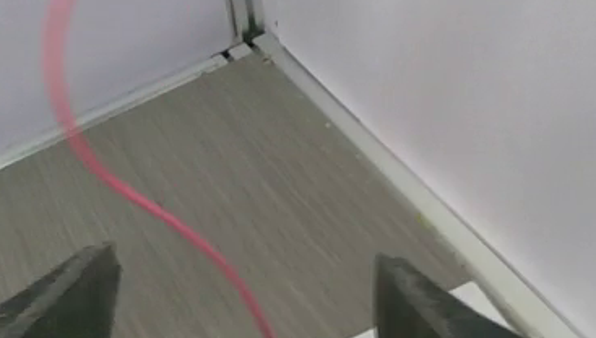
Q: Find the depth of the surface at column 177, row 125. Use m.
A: around 0.654 meters
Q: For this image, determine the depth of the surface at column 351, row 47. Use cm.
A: around 61.2 centimeters
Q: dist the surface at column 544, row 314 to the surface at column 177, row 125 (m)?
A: around 0.354 meters
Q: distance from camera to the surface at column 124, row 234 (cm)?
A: around 57.1 centimeters
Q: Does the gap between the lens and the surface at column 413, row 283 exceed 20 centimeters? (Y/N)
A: N
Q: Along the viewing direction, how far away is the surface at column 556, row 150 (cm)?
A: around 44.1 centimeters
